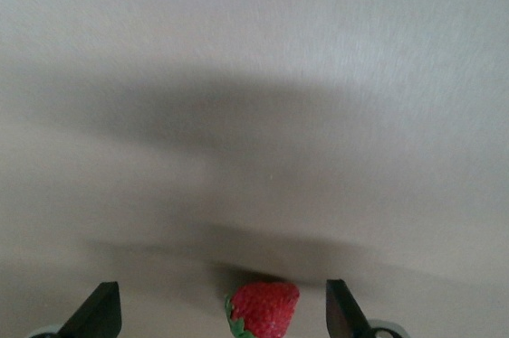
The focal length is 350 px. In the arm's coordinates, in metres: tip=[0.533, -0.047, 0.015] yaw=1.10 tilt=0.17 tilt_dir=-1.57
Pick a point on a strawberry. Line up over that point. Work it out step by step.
Strawberry: pixel (259, 309)
Going straight down, the gripper lands at: (232, 262)
Offset right in the picture ≈ 0.017 m
Offset up in the picture ≈ -0.013 m
Picture right, in the arm's axes = (cos(yaw), sin(yaw)) = (cos(1.10), sin(1.10)) = (0.454, 0.891)
Picture up, in the arm's axes = (-sin(yaw), cos(yaw)) = (-0.891, 0.454)
Move = offset right × picture right + offset up × picture up = 0.017 × (0.454, 0.891) + (-0.013) × (-0.891, 0.454) = (0.019, 0.009) m
Goal = tip + move = (0.533, -0.047) + (0.019, 0.009) = (0.552, -0.038) m
Length of the move = √(0.019² + 0.009²) = 0.021 m
Already lined up (within 0.02 m)? 0.021 ≥ 0.02, so no
